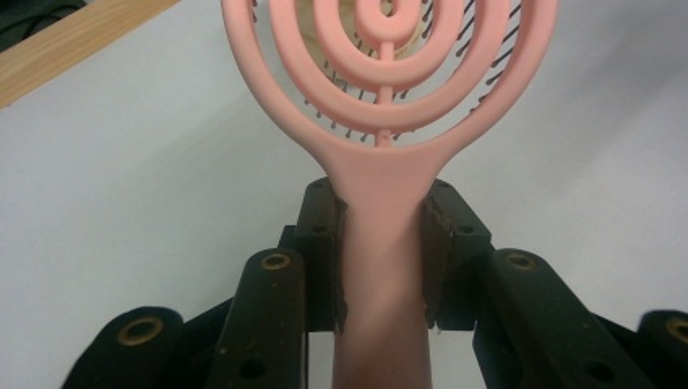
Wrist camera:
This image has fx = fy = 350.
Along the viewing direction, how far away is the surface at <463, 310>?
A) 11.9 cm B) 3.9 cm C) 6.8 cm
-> C) 6.8 cm
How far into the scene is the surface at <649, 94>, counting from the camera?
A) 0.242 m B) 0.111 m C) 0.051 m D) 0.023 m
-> A) 0.242 m
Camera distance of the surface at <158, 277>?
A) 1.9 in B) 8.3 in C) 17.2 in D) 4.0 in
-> B) 8.3 in
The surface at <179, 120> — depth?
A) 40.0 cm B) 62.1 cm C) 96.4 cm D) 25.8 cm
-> D) 25.8 cm
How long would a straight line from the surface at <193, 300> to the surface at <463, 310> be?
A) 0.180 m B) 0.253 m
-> A) 0.180 m
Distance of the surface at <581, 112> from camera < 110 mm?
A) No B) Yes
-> A) No
